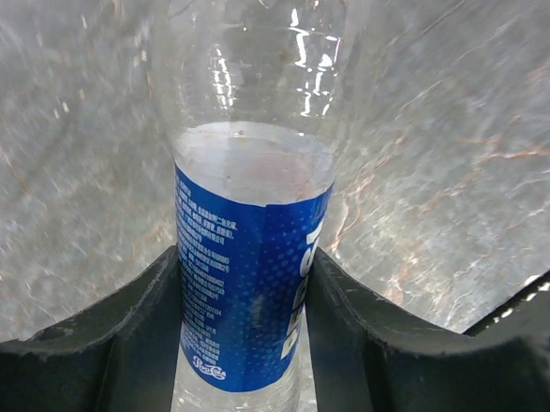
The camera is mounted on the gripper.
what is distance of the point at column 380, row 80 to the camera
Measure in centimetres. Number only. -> 27.4
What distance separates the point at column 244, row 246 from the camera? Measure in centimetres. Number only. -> 11.0
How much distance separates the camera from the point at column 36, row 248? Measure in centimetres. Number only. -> 25.9
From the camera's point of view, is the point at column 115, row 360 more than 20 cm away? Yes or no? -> No
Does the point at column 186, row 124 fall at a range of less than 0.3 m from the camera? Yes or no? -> Yes
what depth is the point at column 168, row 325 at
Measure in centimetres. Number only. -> 10.6
